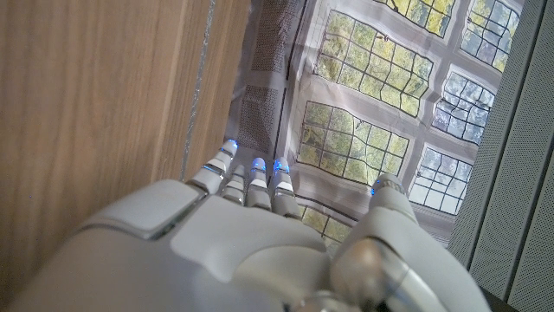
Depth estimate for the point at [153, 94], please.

20 centimeters

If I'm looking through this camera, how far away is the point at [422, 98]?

58 centimeters

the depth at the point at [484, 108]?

63 centimeters

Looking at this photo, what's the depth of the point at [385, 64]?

54 centimeters

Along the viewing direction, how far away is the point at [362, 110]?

53 centimeters

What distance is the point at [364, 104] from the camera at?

53 centimeters

